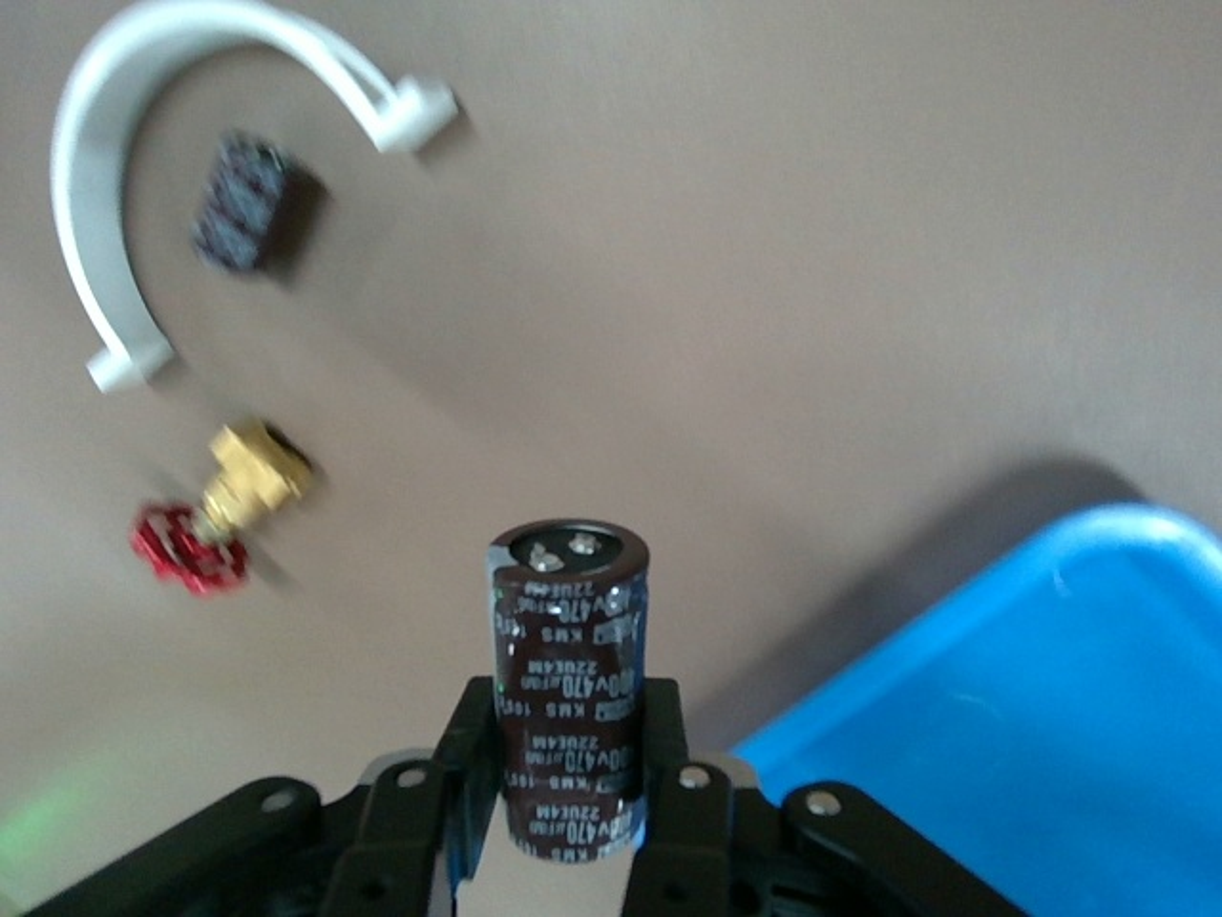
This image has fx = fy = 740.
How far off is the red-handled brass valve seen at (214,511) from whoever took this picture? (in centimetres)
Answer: 31.9 cm.
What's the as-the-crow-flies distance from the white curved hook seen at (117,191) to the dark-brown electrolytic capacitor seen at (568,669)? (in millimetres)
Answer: 314 mm.
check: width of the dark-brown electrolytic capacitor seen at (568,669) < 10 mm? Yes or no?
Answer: No.
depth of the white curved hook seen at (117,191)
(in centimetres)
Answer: 31.2 cm.
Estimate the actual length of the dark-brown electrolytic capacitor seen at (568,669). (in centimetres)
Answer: 6.5 cm.
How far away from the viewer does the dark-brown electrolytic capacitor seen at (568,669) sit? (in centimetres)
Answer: 12.8 cm.
